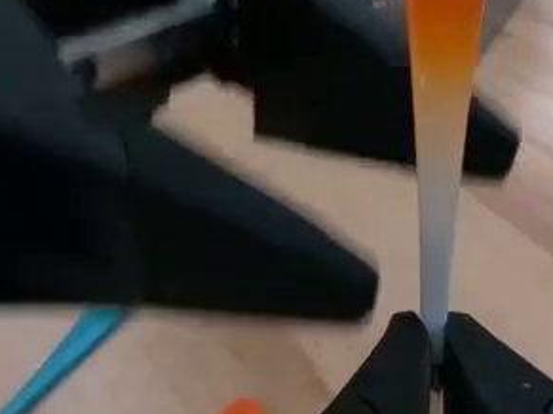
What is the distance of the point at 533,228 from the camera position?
26.0 centimetres

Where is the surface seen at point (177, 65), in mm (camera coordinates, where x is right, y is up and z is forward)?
(-23, 34, 158)

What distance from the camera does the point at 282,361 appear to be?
24.3 centimetres

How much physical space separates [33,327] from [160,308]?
0.677ft

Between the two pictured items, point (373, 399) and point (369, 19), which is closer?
point (373, 399)

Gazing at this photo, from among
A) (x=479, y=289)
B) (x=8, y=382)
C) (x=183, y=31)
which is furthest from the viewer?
(x=8, y=382)

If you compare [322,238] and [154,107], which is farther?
[154,107]

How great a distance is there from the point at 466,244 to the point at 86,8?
0.184 metres

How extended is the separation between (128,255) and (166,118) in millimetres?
292

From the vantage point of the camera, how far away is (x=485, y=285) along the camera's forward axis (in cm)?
24.5

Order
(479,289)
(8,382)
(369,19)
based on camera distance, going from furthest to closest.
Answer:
(8,382) > (479,289) > (369,19)

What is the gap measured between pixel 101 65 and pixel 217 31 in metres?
0.032

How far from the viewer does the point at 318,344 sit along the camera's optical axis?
24.5 centimetres

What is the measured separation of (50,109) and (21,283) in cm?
3.5

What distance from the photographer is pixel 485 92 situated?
335 mm

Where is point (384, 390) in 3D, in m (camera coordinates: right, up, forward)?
(0.013, -0.022, 0.072)

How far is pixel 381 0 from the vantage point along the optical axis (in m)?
0.314

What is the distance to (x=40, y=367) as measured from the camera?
10.55 inches

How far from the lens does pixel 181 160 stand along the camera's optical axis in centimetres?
8.9

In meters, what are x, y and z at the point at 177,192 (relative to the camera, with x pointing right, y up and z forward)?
(-0.013, 0.002, 0.086)

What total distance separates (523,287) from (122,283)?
188 millimetres

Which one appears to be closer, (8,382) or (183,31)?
(183,31)

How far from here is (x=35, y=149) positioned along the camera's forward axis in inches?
3.53
